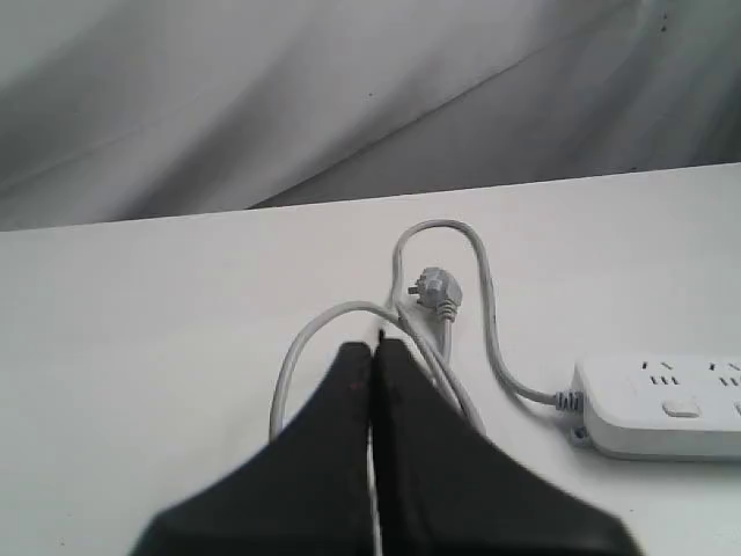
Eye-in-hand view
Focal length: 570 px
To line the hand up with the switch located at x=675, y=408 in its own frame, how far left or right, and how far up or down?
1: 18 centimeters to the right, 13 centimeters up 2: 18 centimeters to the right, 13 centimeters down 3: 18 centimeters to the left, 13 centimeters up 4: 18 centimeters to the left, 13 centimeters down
2
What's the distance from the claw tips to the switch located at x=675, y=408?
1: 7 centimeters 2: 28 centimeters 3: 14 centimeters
2
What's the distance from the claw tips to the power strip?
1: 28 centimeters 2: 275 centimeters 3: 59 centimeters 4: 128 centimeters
1
